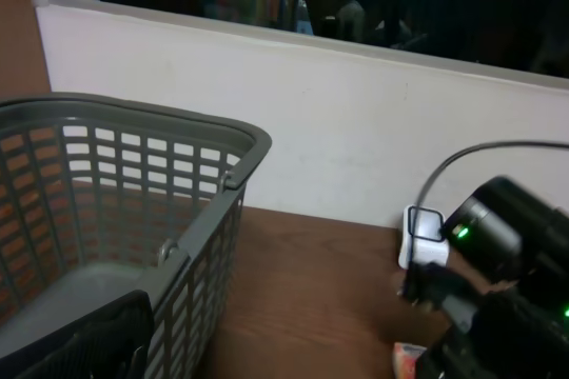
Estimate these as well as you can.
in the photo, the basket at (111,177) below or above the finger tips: above
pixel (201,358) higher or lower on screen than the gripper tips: lower
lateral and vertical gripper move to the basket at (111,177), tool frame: left: 268 mm / down: 112 mm
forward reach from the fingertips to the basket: 340 mm
